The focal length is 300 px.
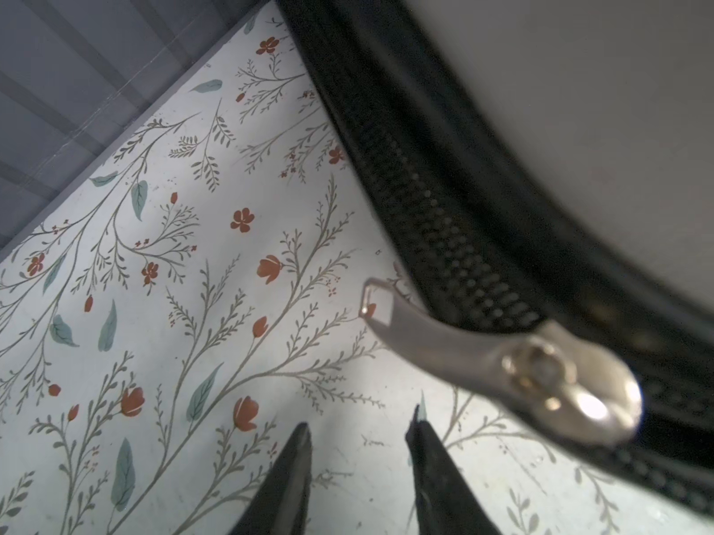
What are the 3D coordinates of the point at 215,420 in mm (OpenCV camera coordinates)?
(-75, 76, 160)

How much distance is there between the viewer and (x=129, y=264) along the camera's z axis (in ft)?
0.682

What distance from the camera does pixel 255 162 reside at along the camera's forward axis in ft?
0.685

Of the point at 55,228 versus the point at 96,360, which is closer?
the point at 96,360

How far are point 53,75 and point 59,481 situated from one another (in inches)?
10.65

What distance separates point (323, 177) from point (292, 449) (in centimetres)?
14.8

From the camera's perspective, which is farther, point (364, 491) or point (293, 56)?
point (293, 56)

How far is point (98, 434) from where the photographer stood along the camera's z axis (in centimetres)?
17.4

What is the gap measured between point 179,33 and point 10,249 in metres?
0.225

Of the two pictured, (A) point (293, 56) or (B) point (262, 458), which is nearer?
(B) point (262, 458)

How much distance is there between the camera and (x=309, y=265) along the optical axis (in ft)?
0.571

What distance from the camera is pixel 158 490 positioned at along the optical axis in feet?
0.511

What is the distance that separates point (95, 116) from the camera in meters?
0.268

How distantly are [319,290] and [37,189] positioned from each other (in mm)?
294

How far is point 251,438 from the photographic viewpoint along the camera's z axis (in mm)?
152

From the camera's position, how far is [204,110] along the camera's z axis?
0.782 ft

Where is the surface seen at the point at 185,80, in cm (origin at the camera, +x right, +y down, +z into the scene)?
(-15.3, -15.6, 27.0)
